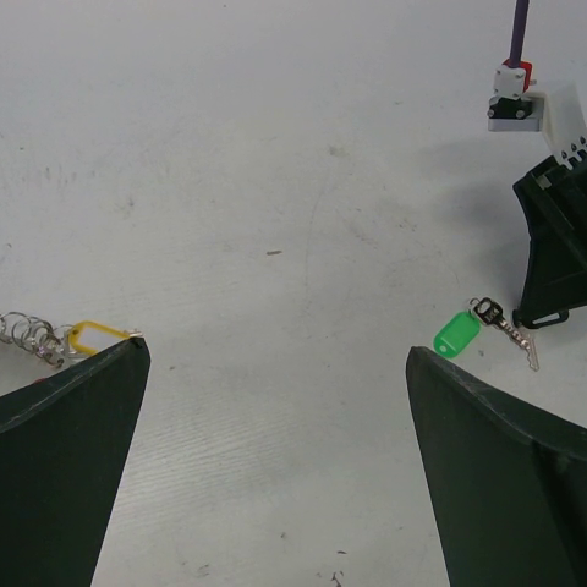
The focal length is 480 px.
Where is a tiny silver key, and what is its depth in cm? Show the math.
Position in the image: (484, 308)
Edges: (475, 298), (537, 360)
Span in the image = sqrt((537 - 475)**2 + (360 - 298)**2) = 88 px
True span ~ 6.9 cm
Distance from the camera = focal length * true span / span in the image = 480 * 6.9 / 88 = 37.6 cm
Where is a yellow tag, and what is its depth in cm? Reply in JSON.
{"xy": [88, 336], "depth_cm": 33.9}
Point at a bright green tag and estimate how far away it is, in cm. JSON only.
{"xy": [460, 330], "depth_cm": 38.6}
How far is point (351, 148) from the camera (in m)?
0.456
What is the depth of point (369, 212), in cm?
42.7
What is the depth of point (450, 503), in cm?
10.7
